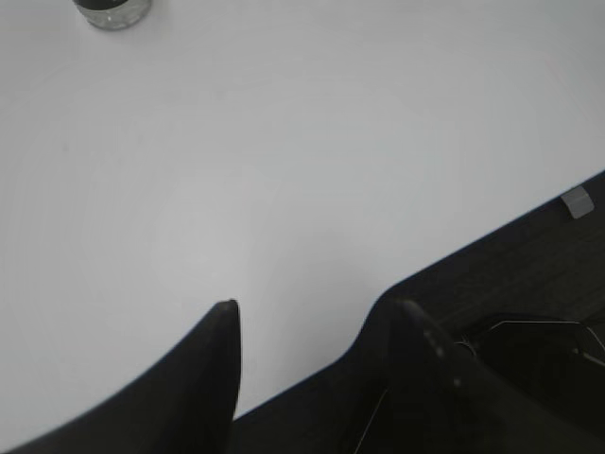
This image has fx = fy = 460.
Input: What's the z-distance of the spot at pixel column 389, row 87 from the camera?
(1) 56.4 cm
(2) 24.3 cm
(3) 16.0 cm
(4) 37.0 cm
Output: (4) 37.0 cm
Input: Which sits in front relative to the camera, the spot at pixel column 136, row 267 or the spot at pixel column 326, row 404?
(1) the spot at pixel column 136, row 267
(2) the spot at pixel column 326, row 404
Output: (1) the spot at pixel column 136, row 267
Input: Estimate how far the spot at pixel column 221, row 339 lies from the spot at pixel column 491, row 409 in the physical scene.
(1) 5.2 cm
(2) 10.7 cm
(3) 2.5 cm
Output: (1) 5.2 cm
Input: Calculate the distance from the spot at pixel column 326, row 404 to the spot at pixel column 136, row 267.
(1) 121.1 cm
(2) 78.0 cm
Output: (2) 78.0 cm
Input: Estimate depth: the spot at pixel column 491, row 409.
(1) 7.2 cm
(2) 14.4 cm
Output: (1) 7.2 cm
